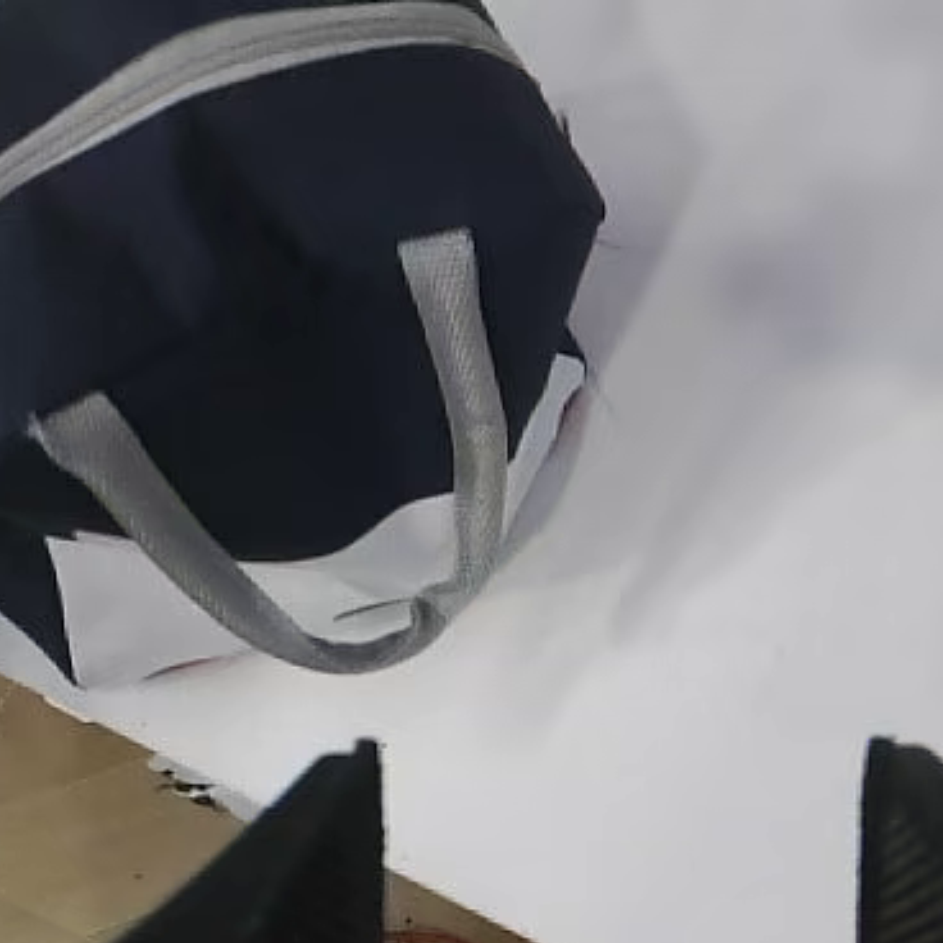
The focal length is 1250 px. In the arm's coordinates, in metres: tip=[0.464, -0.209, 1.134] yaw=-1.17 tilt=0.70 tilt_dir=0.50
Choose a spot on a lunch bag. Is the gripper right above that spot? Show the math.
Lunch bag: at (188, 285)
Where the gripper would land: (676, 888)
Offset right in the image ≈ -0.115 m
Offset up in the image ≈ 0.144 m
Image right, in the arm's axes = (cos(yaw), sin(yaw)) = (cos(-1.17), sin(-1.17)) = (0.390, -0.921)
Image up, in the arm's axes = (-sin(yaw), cos(yaw)) = (0.921, 0.390)
Move = offset right × image right + offset up × image up = -0.115 × (0.390, -0.921) + 0.144 × (0.921, 0.390) = (0.088, 0.162) m
New position = tip + move = (0.464, -0.209) + (0.088, 0.162) = (0.552, -0.047) m
Distance to move = √(0.088² + 0.162²) = 0.184 m
Lined up (within 0.02 m)? 0.184 ≥ 0.02, so no
